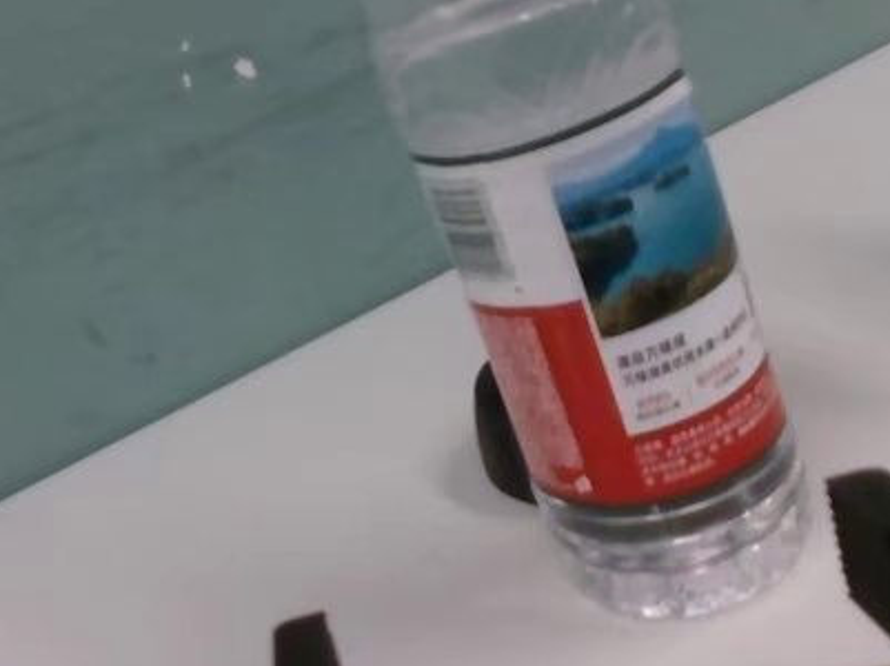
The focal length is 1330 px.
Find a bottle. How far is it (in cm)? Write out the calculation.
Location: (535, 85)
Edge pixels: (445, 230), (704, 144)
Size in the image = √((704 - 445)² + (230 - 144)²) = 273 px
Actual size ≈ 5.8 cm
Depth = focal length · actual size / size in the image = 1330 · 5.8 / 273 = 28.3 cm
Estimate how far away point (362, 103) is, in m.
0.588
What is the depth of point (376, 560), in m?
0.401
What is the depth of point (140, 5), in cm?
54.4
